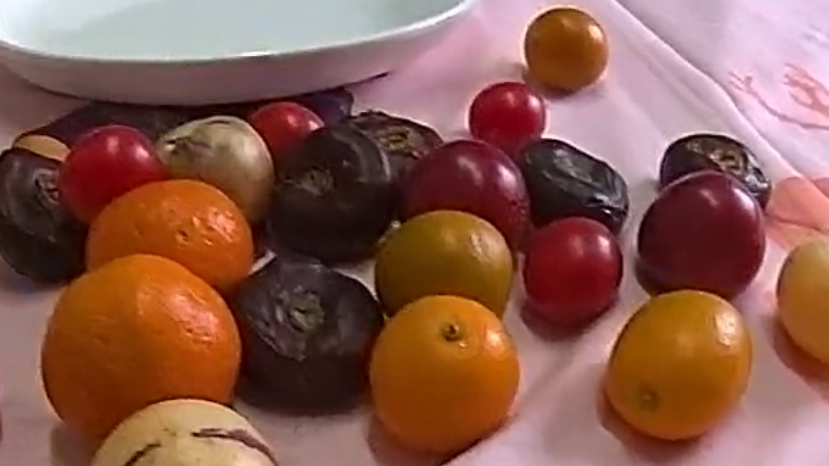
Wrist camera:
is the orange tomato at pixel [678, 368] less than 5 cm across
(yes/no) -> Yes.
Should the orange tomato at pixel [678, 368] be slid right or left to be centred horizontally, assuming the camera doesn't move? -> Left.
